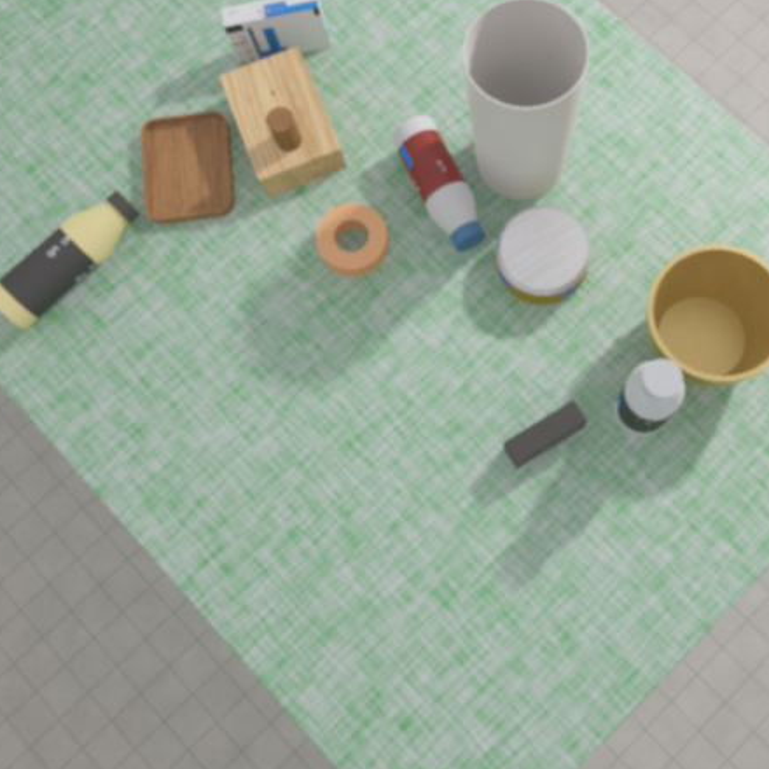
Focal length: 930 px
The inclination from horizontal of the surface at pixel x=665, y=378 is 0 deg.
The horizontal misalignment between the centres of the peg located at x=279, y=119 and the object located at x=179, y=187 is 4.1 inches.
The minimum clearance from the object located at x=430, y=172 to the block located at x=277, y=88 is 1.8 inches.
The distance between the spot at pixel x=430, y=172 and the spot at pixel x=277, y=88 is 6.7 inches.
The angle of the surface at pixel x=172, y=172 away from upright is 90 deg.
